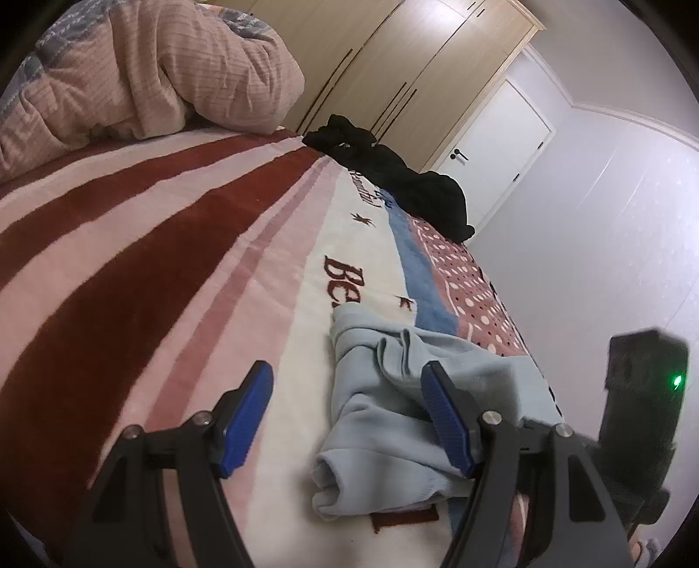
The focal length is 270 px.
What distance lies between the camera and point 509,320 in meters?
0.59

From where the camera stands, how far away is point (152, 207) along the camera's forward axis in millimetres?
208

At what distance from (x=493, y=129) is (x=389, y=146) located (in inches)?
51.38

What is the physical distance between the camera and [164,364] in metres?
0.12

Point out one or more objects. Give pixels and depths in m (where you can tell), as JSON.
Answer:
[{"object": "striped bed blanket", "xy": [174, 261], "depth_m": 0.180}, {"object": "wardrobe", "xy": [393, 65], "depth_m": 1.265}, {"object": "pink quilt", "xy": [153, 74]}]

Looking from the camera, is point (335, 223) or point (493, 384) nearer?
point (493, 384)

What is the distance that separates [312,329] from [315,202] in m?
0.28

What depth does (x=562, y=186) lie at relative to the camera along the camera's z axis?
5.489 feet

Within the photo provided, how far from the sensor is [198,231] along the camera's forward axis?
0.22 meters

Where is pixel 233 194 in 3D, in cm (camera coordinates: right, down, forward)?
(-14.9, -13.1, 31.1)

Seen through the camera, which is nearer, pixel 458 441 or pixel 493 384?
pixel 458 441

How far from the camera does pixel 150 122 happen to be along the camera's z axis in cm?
28.1

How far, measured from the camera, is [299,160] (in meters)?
0.60

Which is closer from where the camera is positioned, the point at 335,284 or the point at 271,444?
the point at 271,444

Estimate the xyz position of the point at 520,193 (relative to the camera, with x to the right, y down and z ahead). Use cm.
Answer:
(176.4, -102.3, 217.5)

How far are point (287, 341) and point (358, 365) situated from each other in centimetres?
5.6

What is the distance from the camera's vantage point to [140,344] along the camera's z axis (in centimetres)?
12.1

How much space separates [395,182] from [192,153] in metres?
0.66
